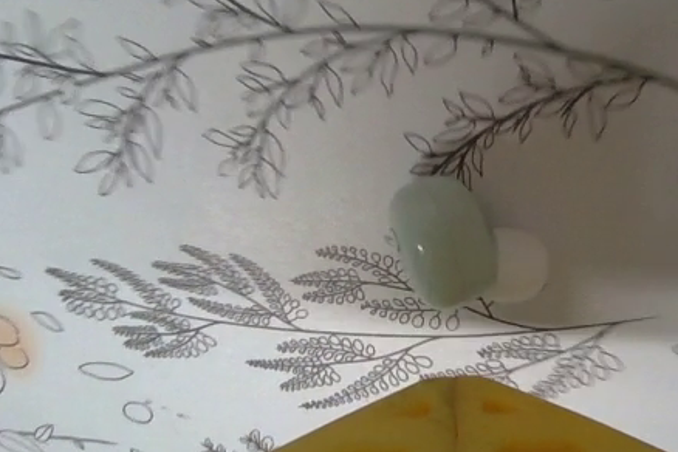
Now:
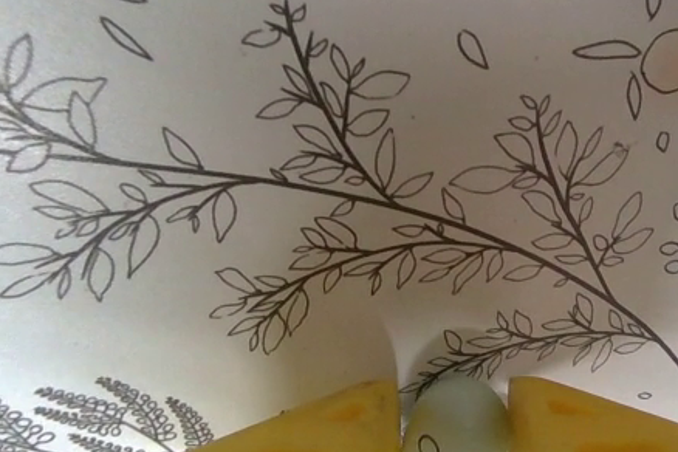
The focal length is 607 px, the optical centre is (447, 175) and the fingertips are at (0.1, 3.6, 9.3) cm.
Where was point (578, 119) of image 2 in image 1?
out of view
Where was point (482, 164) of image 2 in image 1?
out of view
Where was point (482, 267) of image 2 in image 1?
[398, 60]
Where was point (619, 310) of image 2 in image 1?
[579, 57]
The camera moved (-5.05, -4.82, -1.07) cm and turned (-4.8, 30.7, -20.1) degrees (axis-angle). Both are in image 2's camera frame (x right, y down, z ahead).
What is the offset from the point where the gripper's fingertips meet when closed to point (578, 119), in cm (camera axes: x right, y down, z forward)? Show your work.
Match in image 1: out of view, so can't triangulate
Estimated depth ≈ 8.0 cm
Right of the camera = (x - centre x) × depth / focal length = (578 - 447) × 8.0 / 607 = 1.7 cm
Down from the camera = (y - centre y) × depth / focal length = (119 - 175) × 8.0 / 607 = -0.7 cm
From the fingertips = (right, down, depth) - fingertips = (1.7, -0.7, 8.0) - (0.1, 3.6, 9.3) = (1.6, -4.3, -1.3) cm
Between the fingers? no
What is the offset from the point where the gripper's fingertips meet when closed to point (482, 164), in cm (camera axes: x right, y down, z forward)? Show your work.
Match in image 1: out of view, so can't triangulate
Estimated depth ≈ 8.0 cm
Right of the camera = (x - centre x) × depth / focal length = (482 - 447) × 8.0 / 607 = 0.5 cm
Down from the camera = (y - centre y) × depth / focal length = (164 - 175) × 8.0 / 607 = -0.1 cm
From the fingertips = (right, down, depth) - fingertips = (0.5, -0.1, 8.0) - (0.1, 3.6, 9.3) = (0.4, -3.7, -1.3) cm
Between the fingers? no
